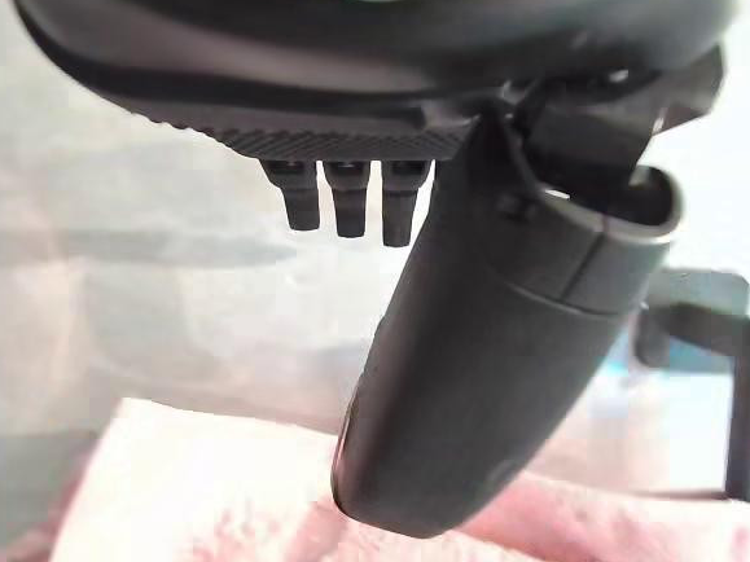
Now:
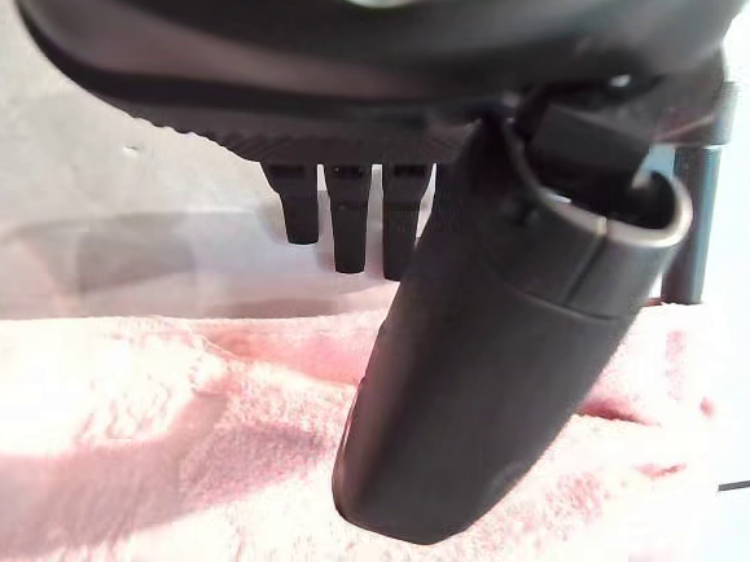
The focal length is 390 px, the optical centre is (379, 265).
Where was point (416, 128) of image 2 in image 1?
on the gripper
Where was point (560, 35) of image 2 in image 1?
on the gripper
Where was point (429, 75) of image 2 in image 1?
on the gripper
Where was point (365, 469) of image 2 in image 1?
on the gripper
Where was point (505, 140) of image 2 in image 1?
on the gripper
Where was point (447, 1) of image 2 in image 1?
on the gripper
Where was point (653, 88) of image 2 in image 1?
on the gripper
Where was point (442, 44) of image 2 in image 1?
on the gripper
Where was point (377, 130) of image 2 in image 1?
on the gripper
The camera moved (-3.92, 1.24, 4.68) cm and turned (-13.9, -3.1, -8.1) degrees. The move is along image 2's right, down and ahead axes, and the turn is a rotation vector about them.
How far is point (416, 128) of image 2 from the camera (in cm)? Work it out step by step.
Match in image 1: it moves with the camera, so can't triangulate
Depth ≈ 6.4 cm
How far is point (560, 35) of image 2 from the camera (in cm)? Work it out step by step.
Match in image 1: it moves with the camera, so can't triangulate
Depth ≈ 5.1 cm
